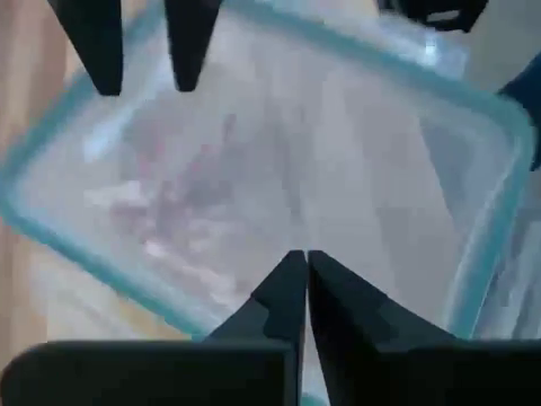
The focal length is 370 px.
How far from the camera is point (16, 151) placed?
0.30 m

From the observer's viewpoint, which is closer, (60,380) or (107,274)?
(60,380)

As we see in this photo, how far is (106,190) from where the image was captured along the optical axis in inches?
11.17

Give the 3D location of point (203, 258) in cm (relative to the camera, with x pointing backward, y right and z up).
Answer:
(-25.5, -4.7, -3.9)

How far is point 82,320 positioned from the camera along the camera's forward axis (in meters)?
0.23

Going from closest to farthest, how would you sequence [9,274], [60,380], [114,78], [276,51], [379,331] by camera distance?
[60,380]
[379,331]
[114,78]
[9,274]
[276,51]

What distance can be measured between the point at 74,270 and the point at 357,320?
0.24 meters

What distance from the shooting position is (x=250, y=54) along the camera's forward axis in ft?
1.09

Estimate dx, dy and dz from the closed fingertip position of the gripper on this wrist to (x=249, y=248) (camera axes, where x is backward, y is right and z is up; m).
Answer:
(-0.148, -0.026, -0.012)

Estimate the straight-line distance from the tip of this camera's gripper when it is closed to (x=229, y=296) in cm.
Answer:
14.3

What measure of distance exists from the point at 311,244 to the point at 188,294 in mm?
90

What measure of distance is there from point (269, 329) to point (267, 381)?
26 mm

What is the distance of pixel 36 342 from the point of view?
22.6cm

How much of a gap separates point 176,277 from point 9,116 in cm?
21.7

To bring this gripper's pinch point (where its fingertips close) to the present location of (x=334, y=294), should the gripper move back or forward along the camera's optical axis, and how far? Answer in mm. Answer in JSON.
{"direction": "back", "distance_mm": 33}

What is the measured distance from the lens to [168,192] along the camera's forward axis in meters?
0.28

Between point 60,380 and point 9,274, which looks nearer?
point 60,380

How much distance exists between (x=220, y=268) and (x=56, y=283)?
0.358ft

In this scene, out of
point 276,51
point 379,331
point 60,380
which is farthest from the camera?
point 276,51

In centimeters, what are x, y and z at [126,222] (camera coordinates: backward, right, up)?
(-27.0, -10.6, -1.5)

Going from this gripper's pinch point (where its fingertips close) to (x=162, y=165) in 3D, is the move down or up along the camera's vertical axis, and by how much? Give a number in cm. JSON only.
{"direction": "up", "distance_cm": 5.0}

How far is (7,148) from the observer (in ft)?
0.99

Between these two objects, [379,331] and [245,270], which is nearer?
[379,331]

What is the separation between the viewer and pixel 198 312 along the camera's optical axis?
0.23 m

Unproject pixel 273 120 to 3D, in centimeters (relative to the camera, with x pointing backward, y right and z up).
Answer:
(-30.5, 0.2, 6.9)

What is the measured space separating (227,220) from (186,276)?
50mm

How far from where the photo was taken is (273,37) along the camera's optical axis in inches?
13.21
